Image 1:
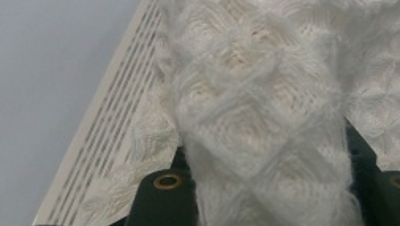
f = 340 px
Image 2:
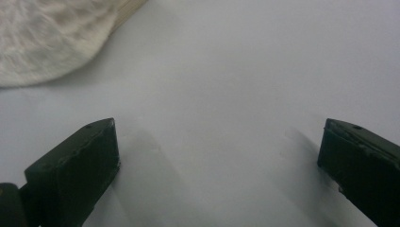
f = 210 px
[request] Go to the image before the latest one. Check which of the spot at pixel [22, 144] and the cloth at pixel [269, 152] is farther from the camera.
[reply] the spot at pixel [22, 144]
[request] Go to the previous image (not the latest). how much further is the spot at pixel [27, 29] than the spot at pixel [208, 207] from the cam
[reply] 8.1 cm
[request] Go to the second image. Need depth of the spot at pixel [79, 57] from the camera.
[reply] 11.6 cm
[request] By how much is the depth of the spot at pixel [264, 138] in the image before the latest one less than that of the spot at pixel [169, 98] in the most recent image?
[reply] 4.3 cm
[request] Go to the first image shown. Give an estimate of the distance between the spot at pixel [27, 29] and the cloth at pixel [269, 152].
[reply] 12.4 cm
